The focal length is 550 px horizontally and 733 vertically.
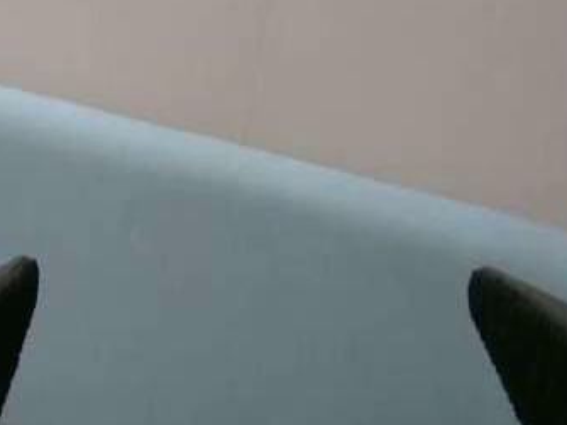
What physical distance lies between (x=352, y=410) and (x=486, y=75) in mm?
253

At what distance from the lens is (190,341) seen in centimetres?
41.8

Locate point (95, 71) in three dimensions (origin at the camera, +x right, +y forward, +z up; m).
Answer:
(-0.168, 0.483, 0.094)

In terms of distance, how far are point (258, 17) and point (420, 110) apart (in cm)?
15.7

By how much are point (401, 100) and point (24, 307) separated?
0.443m

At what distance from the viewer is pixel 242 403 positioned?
43.6cm

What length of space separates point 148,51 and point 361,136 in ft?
0.650

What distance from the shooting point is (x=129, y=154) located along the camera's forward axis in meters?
0.388

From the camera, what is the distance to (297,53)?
1.648 feet

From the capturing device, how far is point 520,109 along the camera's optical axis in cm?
52.7

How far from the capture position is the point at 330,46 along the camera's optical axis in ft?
1.657

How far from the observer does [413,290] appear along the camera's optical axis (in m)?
0.418

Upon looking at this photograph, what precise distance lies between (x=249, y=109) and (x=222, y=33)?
0.180 feet

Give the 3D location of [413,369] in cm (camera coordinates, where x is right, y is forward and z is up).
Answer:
(9.9, 43.2, -9.1)

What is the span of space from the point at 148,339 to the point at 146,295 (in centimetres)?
3.0

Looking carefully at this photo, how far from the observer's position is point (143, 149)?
0.391 m

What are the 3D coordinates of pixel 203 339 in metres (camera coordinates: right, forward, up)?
(-0.062, 0.418, -0.074)

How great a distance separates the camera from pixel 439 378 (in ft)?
1.431

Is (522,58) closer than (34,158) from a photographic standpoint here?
No
